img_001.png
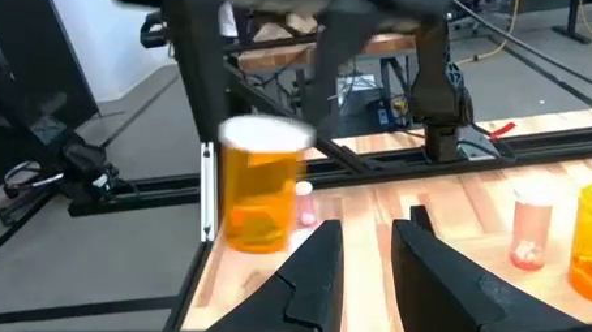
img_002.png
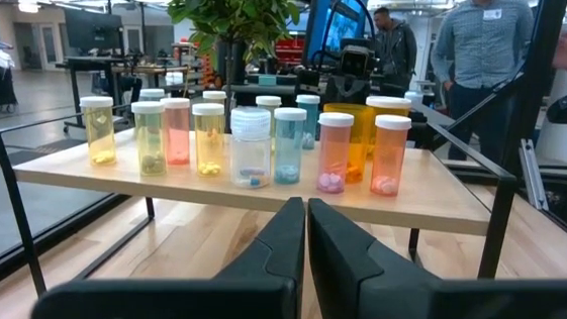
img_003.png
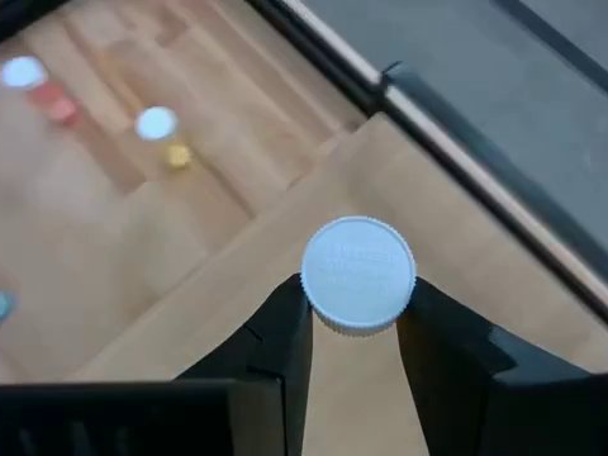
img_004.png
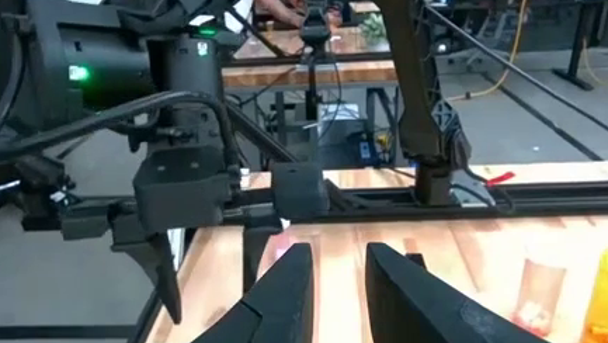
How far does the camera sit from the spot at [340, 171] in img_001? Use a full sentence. The camera depth at the spot at [340, 171] in img_001 is 0.71 meters.
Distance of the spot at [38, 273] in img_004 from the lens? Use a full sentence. The depth of the spot at [38, 273] in img_004 is 2.10 meters.
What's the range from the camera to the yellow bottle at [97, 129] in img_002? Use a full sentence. Along the camera's viewing axis, the yellow bottle at [97, 129] in img_002 is 0.30 meters out.
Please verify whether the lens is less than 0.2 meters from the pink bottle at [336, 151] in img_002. nope
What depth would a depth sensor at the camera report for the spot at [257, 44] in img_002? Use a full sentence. The camera's distance to the spot at [257, 44] in img_002 comes out to 0.66 meters.
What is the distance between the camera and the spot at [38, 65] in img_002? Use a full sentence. In camera coordinates, the spot at [38, 65] in img_002 has a depth of 3.99 meters.
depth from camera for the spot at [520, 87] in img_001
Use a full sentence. The distance between the lens and the spot at [520, 87] in img_001 is 3.11 meters.
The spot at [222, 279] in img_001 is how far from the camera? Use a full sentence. The spot at [222, 279] in img_001 is at a depth of 0.55 meters.
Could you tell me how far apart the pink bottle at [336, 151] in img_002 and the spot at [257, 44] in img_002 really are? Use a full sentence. The 3D distance between the pink bottle at [336, 151] in img_002 and the spot at [257, 44] in img_002 comes to 0.47 meters.
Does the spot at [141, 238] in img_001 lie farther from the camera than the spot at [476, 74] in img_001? nope
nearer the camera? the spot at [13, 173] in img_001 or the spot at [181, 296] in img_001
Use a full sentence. Between the spot at [13, 173] in img_001 and the spot at [181, 296] in img_001, the lens is nearest to the spot at [181, 296] in img_001.
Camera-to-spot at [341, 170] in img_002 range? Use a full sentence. The camera sees the spot at [341, 170] in img_002 at a depth of 0.27 meters.
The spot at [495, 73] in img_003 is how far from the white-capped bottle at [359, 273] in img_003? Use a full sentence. Taking depth into account, the white-capped bottle at [359, 273] in img_003 and the spot at [495, 73] in img_003 are 1.52 meters apart.
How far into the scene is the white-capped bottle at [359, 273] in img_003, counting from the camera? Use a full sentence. Along the camera's viewing axis, the white-capped bottle at [359, 273] in img_003 is 0.10 meters out.
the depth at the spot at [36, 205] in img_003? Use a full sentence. The camera's distance to the spot at [36, 205] in img_003 comes out to 0.36 meters.
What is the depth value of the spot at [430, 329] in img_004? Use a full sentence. From the lens, the spot at [430, 329] in img_004 is about 0.07 meters away.
